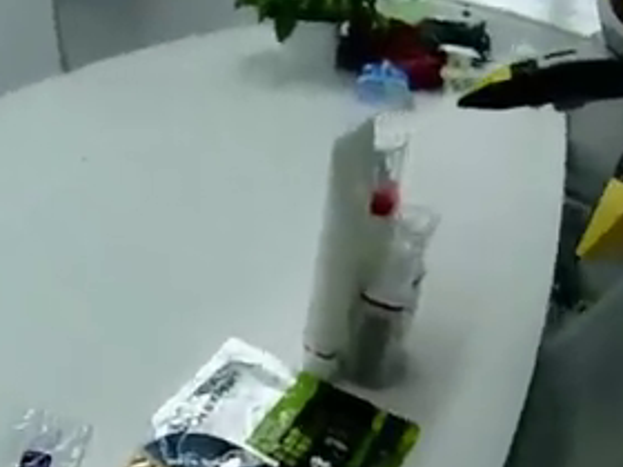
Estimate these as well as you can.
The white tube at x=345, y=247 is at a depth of 0.265 m.
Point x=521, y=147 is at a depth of 0.793 m.
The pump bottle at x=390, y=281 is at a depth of 0.281 m.
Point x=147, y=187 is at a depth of 0.552 m.
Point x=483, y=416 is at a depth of 0.318 m.
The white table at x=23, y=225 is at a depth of 0.471 m.
